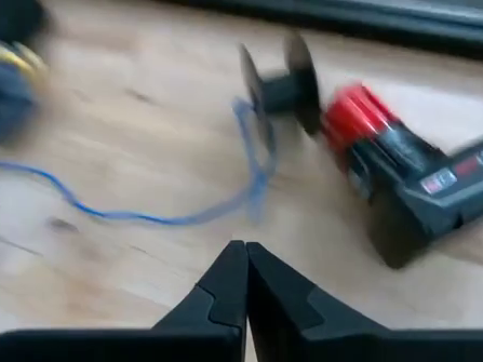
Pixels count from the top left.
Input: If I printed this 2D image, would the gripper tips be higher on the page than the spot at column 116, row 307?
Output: Yes.
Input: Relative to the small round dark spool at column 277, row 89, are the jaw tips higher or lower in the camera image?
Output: The jaw tips are lower in the camera image.
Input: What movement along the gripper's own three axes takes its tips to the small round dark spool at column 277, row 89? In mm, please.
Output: To get to the small round dark spool at column 277, row 89: 28 millimeters right, 41 millimeters up and 128 millimeters forward.
